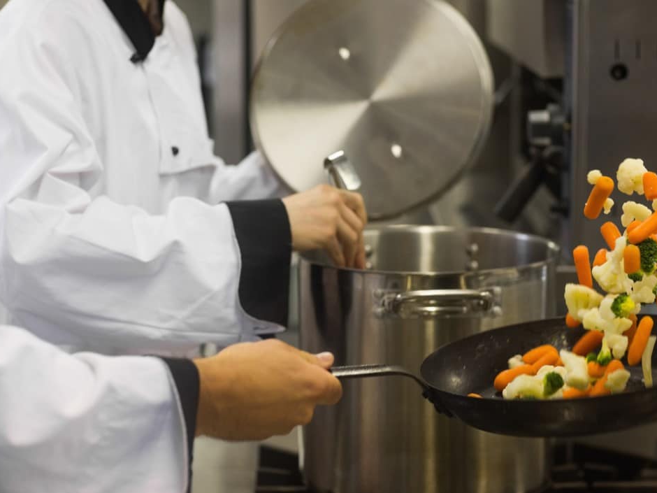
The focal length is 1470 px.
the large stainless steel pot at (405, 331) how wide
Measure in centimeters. around 29.2 centimeters
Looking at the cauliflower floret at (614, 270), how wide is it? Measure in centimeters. around 4.0 centimeters
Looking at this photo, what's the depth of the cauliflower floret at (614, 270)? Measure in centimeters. around 135.1 centimeters
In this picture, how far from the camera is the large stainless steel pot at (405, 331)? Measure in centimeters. around 154.3 centimeters
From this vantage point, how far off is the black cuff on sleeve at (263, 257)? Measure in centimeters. around 158.6 centimeters
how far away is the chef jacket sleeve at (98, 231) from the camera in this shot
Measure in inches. around 59.9 inches
